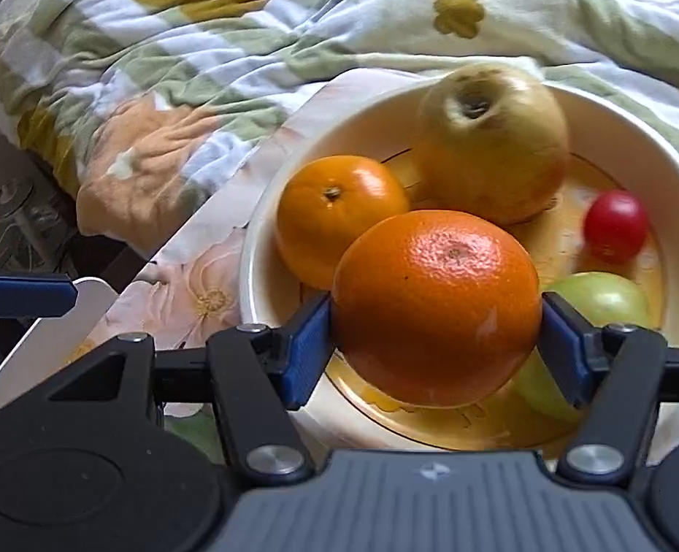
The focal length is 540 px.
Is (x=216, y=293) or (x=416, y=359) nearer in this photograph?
(x=416, y=359)

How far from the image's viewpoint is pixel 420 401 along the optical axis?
128 mm

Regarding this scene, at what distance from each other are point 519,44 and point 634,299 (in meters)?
0.50

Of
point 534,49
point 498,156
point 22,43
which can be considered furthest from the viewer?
point 22,43

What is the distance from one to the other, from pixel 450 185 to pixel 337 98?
0.13m

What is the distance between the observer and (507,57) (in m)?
0.57

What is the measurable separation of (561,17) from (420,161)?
45.9cm

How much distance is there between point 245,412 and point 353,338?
5.3cm

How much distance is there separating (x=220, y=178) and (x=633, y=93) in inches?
18.09

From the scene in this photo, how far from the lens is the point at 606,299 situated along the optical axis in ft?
0.52

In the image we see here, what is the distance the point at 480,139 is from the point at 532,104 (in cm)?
2.7

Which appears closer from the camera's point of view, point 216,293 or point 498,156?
point 498,156

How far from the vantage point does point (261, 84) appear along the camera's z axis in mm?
641

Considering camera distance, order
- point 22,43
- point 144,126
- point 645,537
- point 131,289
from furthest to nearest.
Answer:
point 22,43 → point 144,126 → point 131,289 → point 645,537

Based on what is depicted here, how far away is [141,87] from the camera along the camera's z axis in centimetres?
69.6

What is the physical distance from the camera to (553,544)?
0.05 metres

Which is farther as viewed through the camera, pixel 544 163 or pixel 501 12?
pixel 501 12

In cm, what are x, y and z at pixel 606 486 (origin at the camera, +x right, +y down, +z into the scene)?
(2.9, 2.6, 5.5)

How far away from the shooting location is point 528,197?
8.35 inches

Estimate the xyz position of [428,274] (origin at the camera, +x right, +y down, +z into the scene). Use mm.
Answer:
(19, 0, 119)

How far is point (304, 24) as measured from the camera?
699 mm

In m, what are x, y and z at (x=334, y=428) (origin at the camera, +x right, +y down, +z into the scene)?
(-0.003, 0.053, 0.184)

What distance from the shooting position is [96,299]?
0.25m
